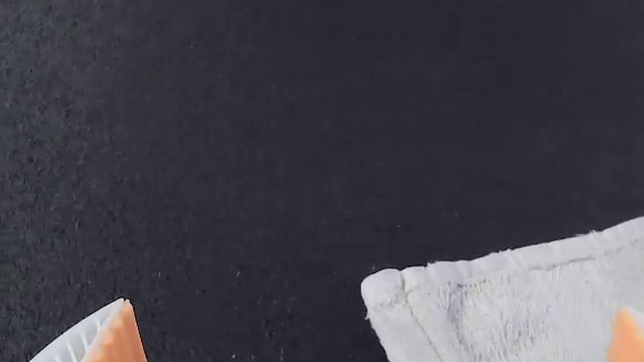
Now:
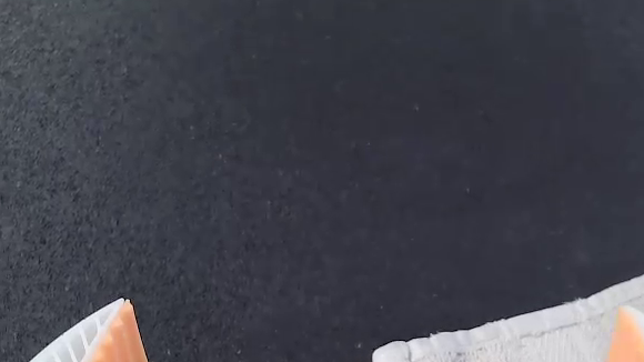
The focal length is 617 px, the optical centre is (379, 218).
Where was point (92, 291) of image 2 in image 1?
[82, 213]
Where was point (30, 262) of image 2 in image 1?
[18, 185]
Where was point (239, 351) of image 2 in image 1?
[236, 276]
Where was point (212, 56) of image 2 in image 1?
out of view
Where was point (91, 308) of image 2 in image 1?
[80, 231]
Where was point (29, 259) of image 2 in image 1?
[17, 181]
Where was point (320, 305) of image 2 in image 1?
[324, 229]
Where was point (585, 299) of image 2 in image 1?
[600, 232]
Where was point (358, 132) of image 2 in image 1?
[367, 54]
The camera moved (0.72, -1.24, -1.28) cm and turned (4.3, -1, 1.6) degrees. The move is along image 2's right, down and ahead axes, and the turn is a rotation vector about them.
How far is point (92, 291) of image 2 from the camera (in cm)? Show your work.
In image 1: (82, 213)
Lens distortion: too large to triangulate
Estimated depth: about 21.9 cm
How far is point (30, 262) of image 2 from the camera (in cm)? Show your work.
In image 1: (18, 185)
Lens distortion: too large to triangulate
Estimated depth: about 21.9 cm
